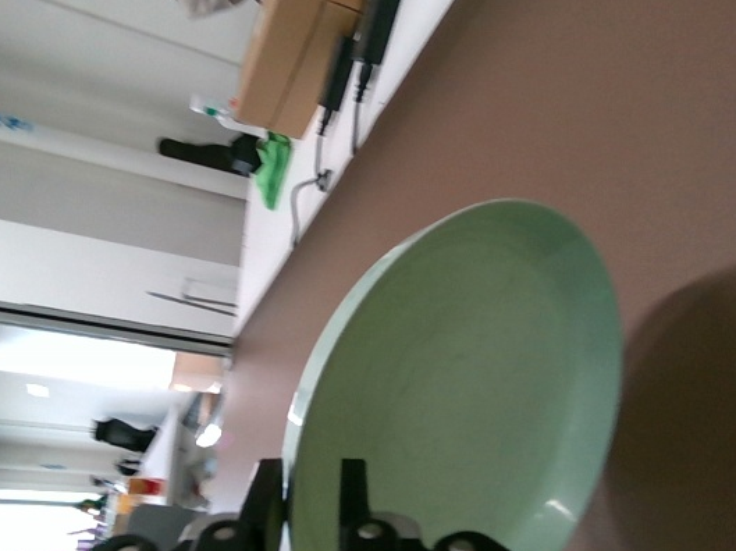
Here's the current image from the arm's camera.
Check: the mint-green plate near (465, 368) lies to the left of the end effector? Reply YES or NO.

NO.

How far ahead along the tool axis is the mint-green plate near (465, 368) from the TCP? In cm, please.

3.8 cm.

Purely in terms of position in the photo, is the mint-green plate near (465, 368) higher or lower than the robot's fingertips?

Higher.

